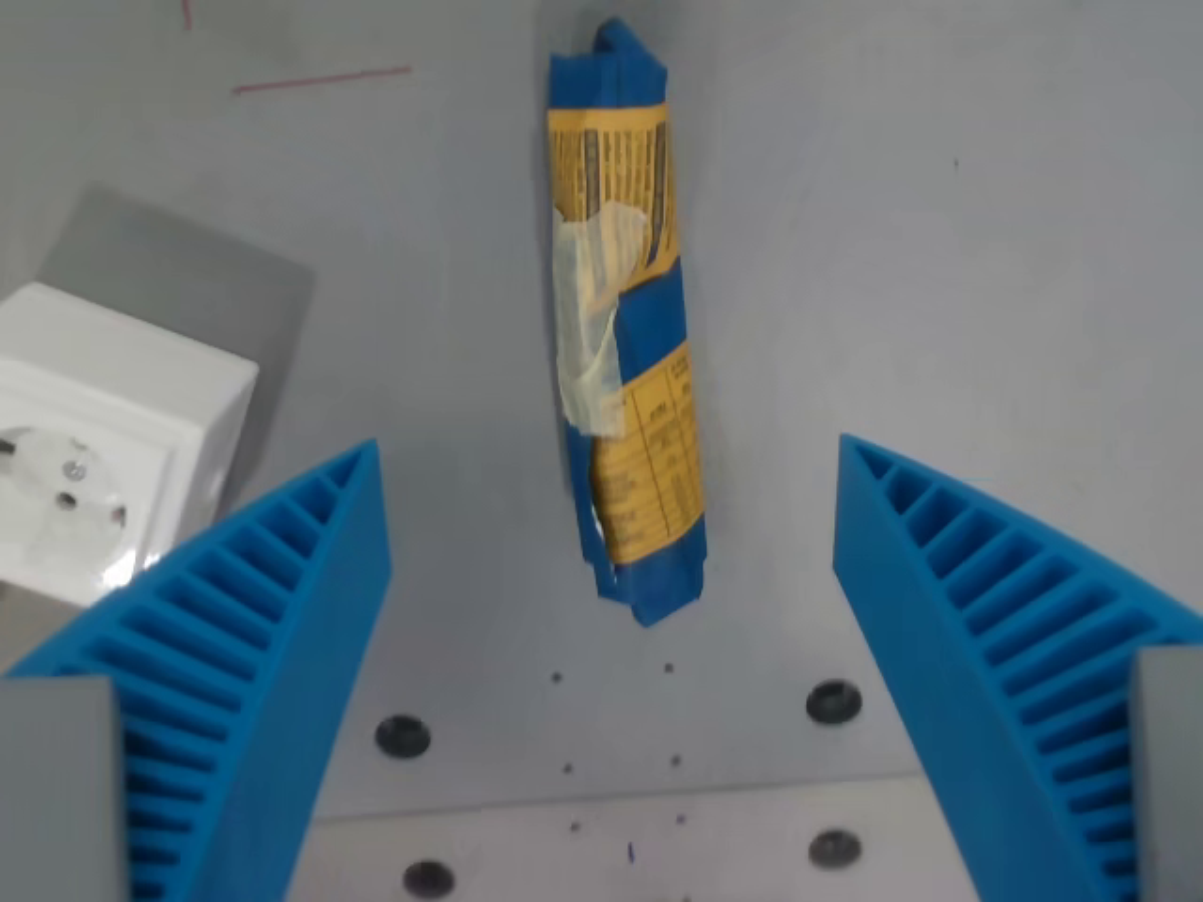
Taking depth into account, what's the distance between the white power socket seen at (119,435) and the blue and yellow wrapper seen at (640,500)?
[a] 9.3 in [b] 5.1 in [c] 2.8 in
b
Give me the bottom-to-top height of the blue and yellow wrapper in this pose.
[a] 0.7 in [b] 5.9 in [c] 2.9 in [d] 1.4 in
d
